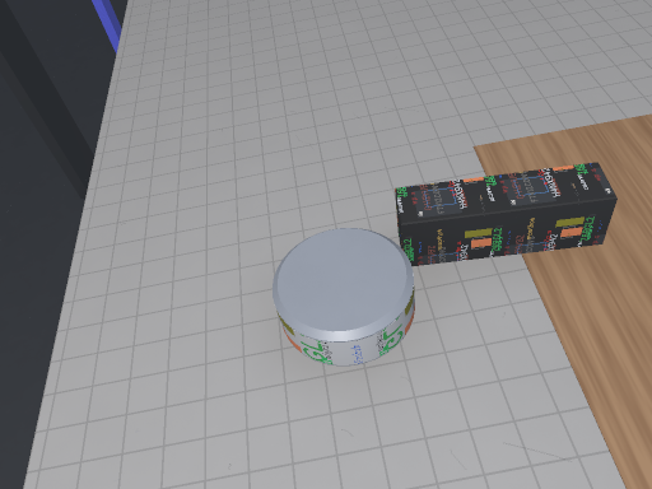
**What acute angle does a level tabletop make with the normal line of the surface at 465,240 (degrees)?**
0 degrees

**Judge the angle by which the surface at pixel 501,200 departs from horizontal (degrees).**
0 degrees

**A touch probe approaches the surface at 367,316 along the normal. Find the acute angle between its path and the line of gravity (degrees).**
1 degree

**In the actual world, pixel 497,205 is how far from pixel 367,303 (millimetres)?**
101mm

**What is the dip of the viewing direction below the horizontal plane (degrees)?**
48 degrees

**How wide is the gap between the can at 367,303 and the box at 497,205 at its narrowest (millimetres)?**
6mm

